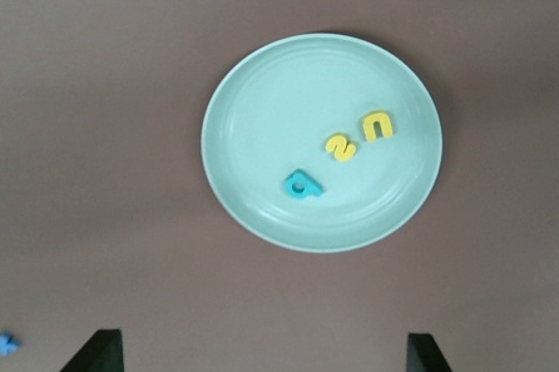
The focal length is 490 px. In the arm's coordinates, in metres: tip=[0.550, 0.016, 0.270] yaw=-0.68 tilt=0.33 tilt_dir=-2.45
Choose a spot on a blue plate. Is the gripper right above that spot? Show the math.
Blue plate: at (302, 103)
Spot straight below the gripper: (306, 104)
Error right in the image ≈ -0.003 m
Error up in the image ≈ 0.000 m
Image right, in the arm's axes = (cos(yaw), sin(yaw)) = (cos(-0.68), sin(-0.68)) = (0.778, -0.629)
Image up, in the arm's axes = (-sin(yaw), cos(yaw)) = (0.629, 0.778)
Move = error right × image right + error up × image up = -0.003 × (0.778, -0.629) + 0.000 × (0.629, 0.778) = (-0.002, 0.002) m
Goal = tip + move = (0.550, 0.016) + (-0.002, 0.002) = (0.548, 0.018) m
Length of the move = √((-0.002)² + 0.002²) = 0.003 m
Lined up (within 0.02 m)? 0.003 < 0.02, so yes
